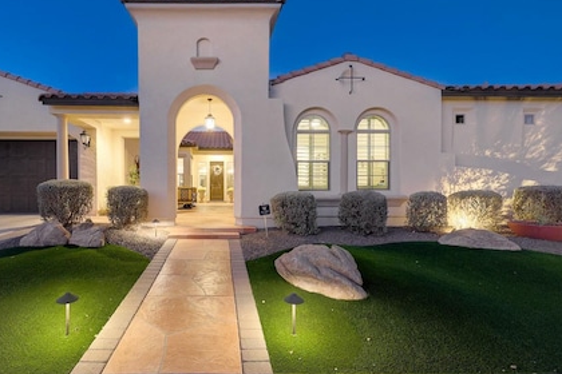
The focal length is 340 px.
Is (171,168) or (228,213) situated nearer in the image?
(171,168)

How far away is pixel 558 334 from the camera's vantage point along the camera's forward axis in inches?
179

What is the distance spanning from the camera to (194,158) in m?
18.7

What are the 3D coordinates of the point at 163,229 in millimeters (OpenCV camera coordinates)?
(-3007, 1071, 8256)

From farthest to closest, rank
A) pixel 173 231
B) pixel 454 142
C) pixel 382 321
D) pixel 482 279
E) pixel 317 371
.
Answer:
pixel 454 142 > pixel 173 231 > pixel 482 279 > pixel 382 321 > pixel 317 371

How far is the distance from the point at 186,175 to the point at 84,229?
10804mm

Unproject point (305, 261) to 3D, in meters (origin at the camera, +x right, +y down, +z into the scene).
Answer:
(0.35, 1.18, 5.54)

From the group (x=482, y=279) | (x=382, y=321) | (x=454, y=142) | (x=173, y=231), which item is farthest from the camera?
(x=454, y=142)

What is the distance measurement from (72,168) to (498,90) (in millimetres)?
14900

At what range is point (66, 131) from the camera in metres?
9.77

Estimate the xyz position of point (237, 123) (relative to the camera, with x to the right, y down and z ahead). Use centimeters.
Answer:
(-129, -179, 956)

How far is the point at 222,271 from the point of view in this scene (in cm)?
600

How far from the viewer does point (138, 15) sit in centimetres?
886

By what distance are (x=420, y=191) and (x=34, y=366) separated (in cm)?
968

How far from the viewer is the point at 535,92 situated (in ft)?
37.5

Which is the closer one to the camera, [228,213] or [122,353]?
[122,353]

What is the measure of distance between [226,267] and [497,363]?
399 cm

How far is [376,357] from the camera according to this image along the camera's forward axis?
365cm

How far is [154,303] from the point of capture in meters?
4.57

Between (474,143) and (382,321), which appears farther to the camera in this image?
(474,143)

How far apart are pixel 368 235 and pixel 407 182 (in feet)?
9.04

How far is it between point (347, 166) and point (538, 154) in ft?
19.1

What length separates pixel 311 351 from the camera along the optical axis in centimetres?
363
